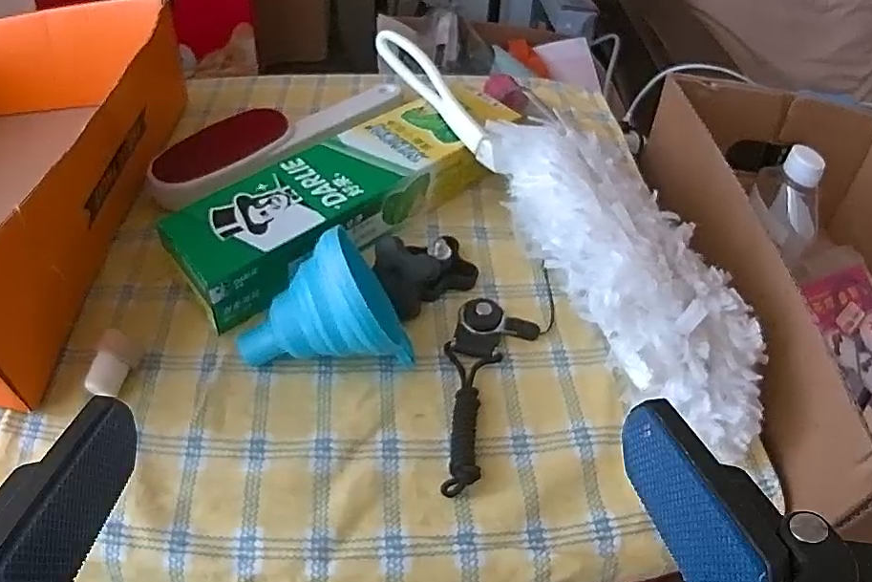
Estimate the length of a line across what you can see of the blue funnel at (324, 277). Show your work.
True span ≈ 5.7 cm
Edges: (324, 232), (324, 359)
Span in pixels = 359 - 232 = 127 px
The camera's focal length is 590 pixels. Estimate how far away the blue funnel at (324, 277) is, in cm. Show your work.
Depth = focal length * true span / span in pixels = 590 * 5.7 / 127 = 26.5 cm
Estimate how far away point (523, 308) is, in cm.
30.6
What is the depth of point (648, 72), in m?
0.695
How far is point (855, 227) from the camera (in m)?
0.425
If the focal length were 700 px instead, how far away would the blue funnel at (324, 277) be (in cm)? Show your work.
Depth = focal length * true span / span in pixels = 700 * 5.7 / 127 = 31.4 cm
